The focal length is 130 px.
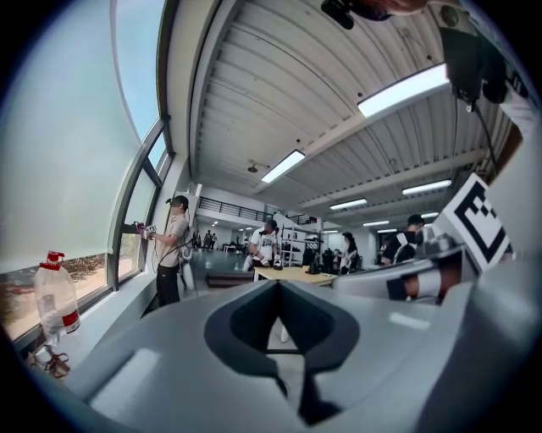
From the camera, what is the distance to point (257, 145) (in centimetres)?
212.9

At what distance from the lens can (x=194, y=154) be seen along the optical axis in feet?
6.980

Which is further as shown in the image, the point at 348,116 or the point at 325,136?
the point at 325,136

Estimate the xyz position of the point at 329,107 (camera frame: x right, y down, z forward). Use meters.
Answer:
(0.707, -1.388, 1.253)

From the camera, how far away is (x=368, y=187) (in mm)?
2670

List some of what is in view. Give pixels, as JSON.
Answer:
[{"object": "bottle", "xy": [56, 296]}]

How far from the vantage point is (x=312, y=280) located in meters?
1.480

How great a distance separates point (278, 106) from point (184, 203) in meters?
1.729

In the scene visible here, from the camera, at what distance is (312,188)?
343.0 centimetres

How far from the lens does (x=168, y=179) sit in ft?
6.020

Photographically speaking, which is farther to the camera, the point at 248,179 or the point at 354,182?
the point at 248,179

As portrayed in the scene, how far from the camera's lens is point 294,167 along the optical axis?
236.4 cm

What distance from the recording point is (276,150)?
221.3 centimetres

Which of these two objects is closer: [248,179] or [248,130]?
[248,130]

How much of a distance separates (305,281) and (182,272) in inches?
60.51

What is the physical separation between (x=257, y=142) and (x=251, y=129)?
11.34 inches

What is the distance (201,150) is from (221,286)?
3049mm

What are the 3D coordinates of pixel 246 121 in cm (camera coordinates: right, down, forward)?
(-42.0, -142.5, 162.1)
